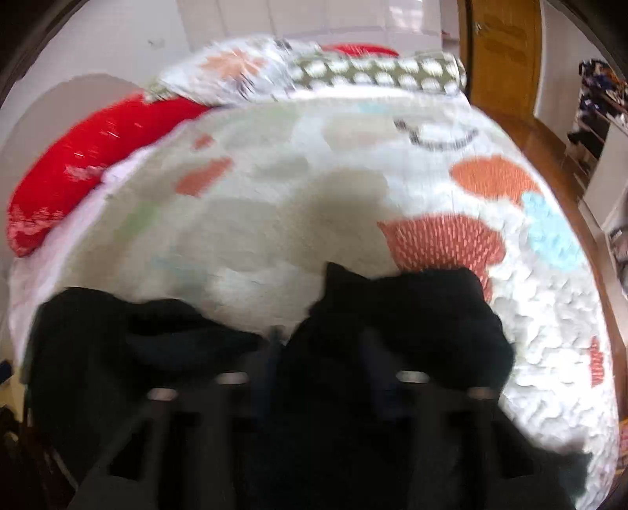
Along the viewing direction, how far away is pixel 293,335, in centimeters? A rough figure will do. 14 cm
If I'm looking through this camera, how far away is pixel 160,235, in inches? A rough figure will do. 9 in
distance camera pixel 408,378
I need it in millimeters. 75 mm
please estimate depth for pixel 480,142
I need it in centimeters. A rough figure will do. 23 cm
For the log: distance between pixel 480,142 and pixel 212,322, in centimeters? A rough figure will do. 35 cm
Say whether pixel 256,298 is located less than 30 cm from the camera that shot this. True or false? True
